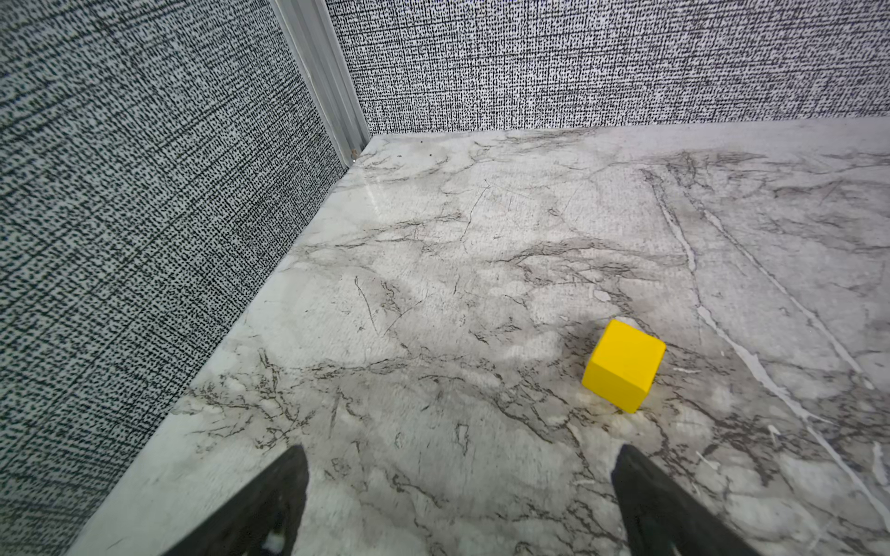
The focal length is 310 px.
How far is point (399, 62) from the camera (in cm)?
38.6
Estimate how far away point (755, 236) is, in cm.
22.6
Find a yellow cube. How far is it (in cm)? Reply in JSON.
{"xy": [622, 365], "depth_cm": 15.7}
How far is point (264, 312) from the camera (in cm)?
25.3
